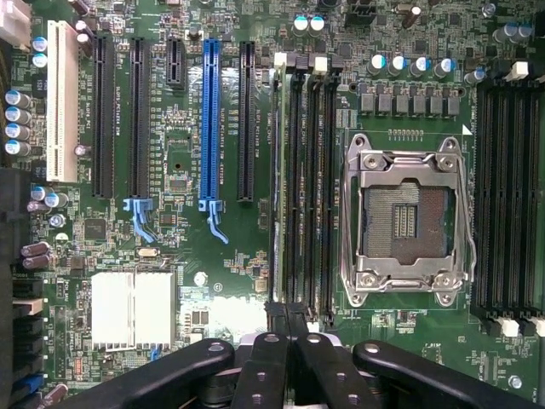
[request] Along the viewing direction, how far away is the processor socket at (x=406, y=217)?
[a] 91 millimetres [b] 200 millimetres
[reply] b
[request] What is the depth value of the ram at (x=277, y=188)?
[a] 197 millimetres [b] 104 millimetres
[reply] a
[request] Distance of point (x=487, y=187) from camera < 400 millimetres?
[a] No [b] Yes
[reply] b
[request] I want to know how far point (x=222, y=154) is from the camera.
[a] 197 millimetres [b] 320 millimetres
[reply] a
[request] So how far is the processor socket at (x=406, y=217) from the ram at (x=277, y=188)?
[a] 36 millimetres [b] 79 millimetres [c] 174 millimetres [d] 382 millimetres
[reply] b
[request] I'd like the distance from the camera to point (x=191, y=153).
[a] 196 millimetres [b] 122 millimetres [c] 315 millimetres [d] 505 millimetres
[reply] a
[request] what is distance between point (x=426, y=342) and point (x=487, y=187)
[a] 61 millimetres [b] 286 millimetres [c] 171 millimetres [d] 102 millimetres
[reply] d
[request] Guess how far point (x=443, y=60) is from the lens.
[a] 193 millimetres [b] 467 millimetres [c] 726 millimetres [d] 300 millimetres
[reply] a
